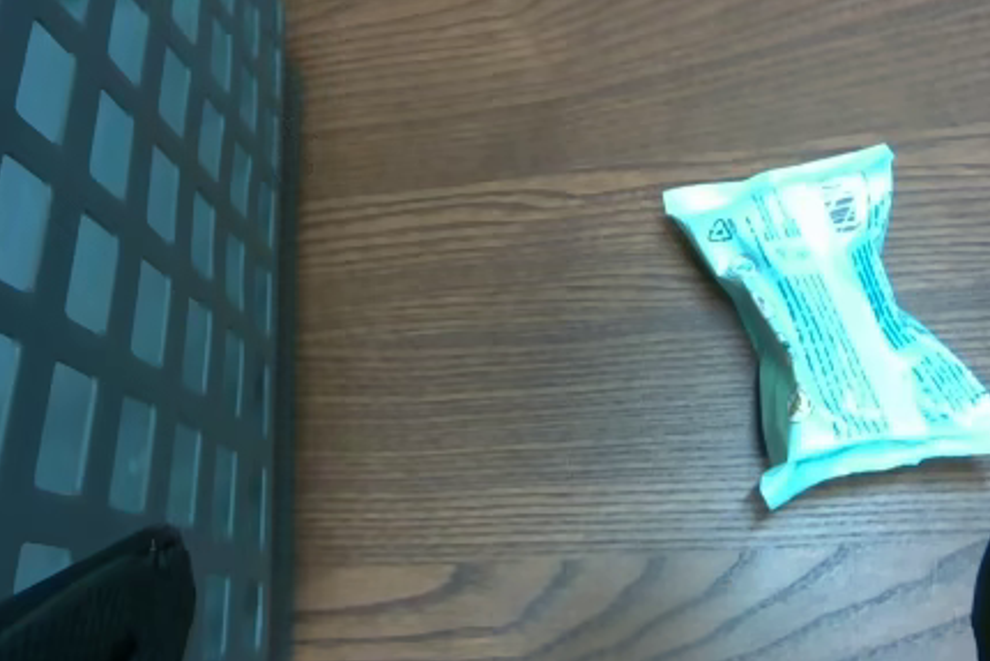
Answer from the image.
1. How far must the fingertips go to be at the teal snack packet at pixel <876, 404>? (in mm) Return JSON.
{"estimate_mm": 170}
